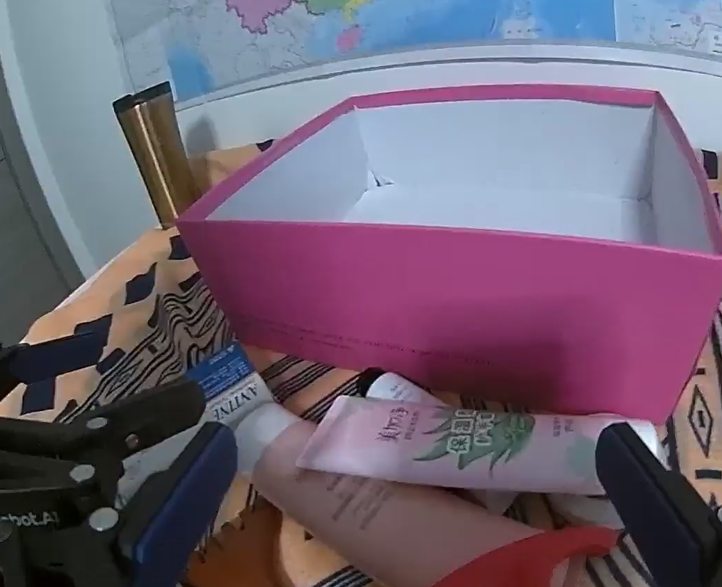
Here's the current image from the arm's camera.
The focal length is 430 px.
<question>Please compute the straight-line distance between the spot at (x=259, y=216) and the spot at (x=350, y=234). [cm] No need to be exact. Don't use digits.</question>
<answer>fifteen centimetres</answer>
<question>distance camera the spot at (x=259, y=216)
[cm] No need to be exact. Don't use digits.</question>
<answer>thirty-one centimetres</answer>
<question>Which sits further from the lens, the spot at (x=226, y=130) or the spot at (x=700, y=120)?</question>
<answer>the spot at (x=226, y=130)</answer>
<question>The spot at (x=700, y=120) from the spot at (x=226, y=130), distance? [cm] No need to be exact. Don't use digits.</question>
<answer>sixty centimetres</answer>
<question>Please report the distance between the lens and the spot at (x=257, y=206). [cm] No need to be exact. Don't use digits.</question>
<answer>thirty-one centimetres</answer>
